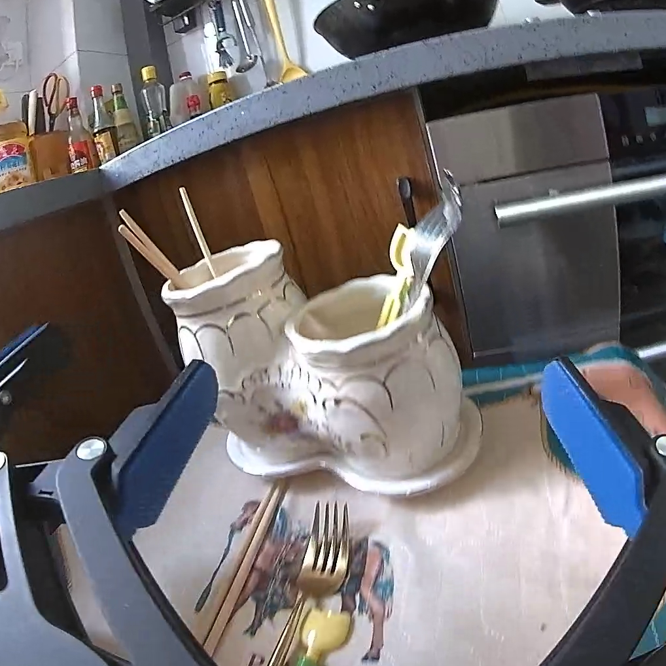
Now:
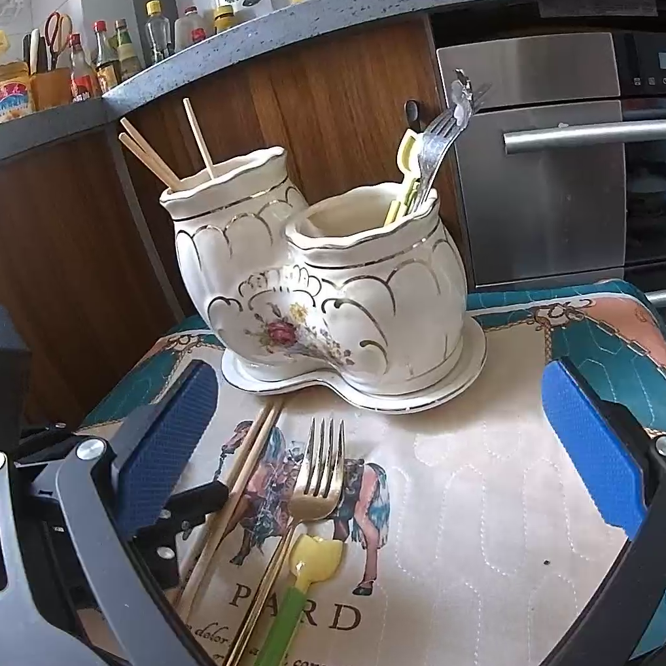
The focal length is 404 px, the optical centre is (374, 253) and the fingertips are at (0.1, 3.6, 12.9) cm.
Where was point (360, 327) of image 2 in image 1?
[359, 423]
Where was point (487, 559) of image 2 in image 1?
[487, 626]
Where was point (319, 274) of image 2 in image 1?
[319, 374]
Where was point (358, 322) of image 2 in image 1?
[358, 418]
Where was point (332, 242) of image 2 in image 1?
[329, 347]
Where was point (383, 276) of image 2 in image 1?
[380, 376]
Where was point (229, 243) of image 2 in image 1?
[230, 340]
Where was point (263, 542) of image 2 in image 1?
[274, 615]
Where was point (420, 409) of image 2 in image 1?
[420, 491]
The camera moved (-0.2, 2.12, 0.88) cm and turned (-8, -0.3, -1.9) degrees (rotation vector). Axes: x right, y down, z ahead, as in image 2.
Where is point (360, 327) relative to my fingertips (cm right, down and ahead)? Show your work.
Match in image 1: (359, 423)
Lens distortion: too large to triangulate
Depth ≈ 18.4 cm
Right of the camera = (x - centre x) · depth / focal length = (360 - 374) · 18.4 / 404 = -0.6 cm
Down from the camera = (y - centre y) · depth / focal length = (327 - 253) · 18.4 / 404 = 3.4 cm
From the fingertips = (right, down, depth) - fingertips = (-0.6, 3.4, 18.4) - (0.1, 3.6, 12.9) = (-0.7, -0.2, 5.5) cm
Would the fingertips close on that exact spot? no
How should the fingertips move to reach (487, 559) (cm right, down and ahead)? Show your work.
Match in image 1: (487, 626)
Lens distortion: too large to triangulate
Depth ≈ 12.7 cm
Right of the camera ≈ 4.7 cm
Down from the camera ≈ 12.7 cm
From the fingertips = (right, down, depth) - fingertips = (4.7, 12.7, 12.7) - (0.1, 3.6, 12.9) = (4.6, 9.1, -0.2) cm
Would the fingertips close on that exact spot? no
